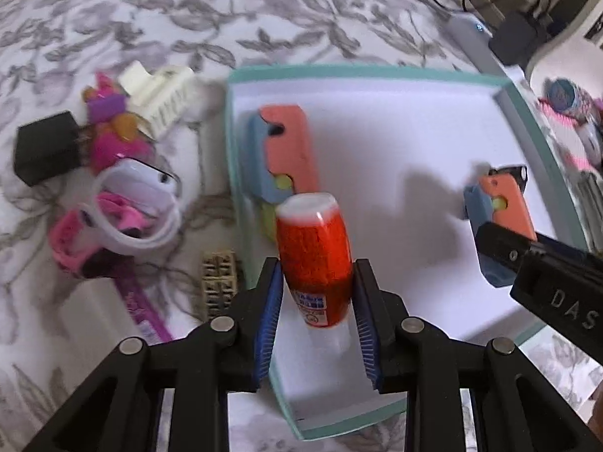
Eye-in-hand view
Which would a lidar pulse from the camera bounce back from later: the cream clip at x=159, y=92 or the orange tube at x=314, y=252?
The cream clip

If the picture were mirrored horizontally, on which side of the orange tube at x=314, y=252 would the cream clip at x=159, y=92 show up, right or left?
Right

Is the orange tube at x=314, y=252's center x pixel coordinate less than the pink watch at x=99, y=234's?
No

